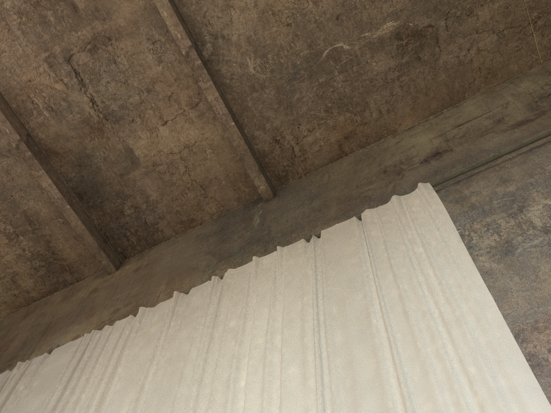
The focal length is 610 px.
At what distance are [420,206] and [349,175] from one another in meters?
2.60

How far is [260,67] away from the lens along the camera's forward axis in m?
10.1

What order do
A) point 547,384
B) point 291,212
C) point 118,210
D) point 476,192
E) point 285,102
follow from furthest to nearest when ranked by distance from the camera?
point 118,210
point 285,102
point 291,212
point 476,192
point 547,384

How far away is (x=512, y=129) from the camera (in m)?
8.27

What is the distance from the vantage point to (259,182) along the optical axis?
408 inches

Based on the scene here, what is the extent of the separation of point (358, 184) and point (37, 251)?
614 cm

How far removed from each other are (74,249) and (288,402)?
24.4ft

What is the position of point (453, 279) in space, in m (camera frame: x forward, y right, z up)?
(5.54, 1.64, -0.67)

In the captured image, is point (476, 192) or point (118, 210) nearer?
point (476, 192)

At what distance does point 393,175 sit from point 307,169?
215 centimetres

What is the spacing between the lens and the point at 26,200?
11055 mm

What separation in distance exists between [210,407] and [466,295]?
254 centimetres

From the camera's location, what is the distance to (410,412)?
4.23 meters

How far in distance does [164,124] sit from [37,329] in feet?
13.4

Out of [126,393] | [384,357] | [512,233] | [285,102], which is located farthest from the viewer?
[285,102]

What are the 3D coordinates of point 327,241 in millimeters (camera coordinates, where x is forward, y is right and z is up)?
(7563, 641, -430)

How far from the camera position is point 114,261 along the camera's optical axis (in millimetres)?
11168

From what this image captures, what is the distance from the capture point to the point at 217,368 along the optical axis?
19.9 ft

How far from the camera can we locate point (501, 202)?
6.70 m

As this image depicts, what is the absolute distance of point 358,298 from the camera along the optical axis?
19.8 feet

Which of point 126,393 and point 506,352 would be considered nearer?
point 506,352

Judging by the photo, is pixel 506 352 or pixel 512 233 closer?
pixel 506 352

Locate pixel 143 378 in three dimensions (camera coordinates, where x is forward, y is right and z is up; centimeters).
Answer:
(665, -147, -190)
